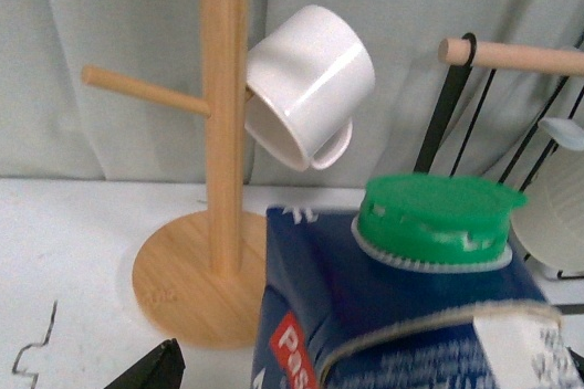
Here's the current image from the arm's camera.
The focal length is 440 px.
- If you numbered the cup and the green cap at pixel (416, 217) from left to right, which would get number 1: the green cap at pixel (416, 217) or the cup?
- the cup
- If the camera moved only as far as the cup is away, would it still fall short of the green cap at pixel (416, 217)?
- no
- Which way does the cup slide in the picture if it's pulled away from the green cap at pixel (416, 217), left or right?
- left
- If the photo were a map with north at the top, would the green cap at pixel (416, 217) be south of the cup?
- yes
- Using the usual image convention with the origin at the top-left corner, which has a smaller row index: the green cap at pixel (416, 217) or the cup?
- the cup
